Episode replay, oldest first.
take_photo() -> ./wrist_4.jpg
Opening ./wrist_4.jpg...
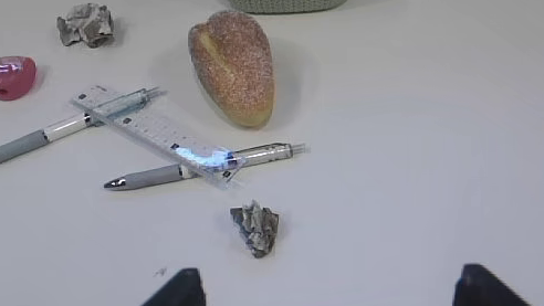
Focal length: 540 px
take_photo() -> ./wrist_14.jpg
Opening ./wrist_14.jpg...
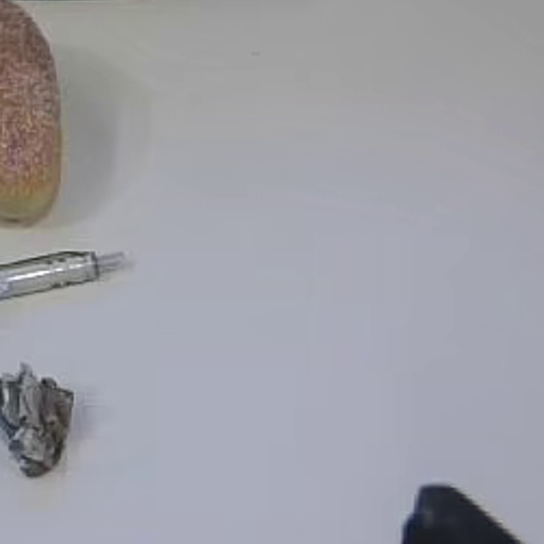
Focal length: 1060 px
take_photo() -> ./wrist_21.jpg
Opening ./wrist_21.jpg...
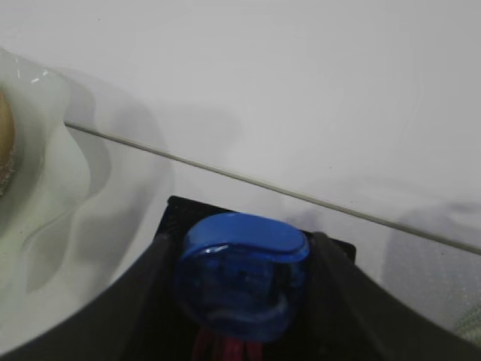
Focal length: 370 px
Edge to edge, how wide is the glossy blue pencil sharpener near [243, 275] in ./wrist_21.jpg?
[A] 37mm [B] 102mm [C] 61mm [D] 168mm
A

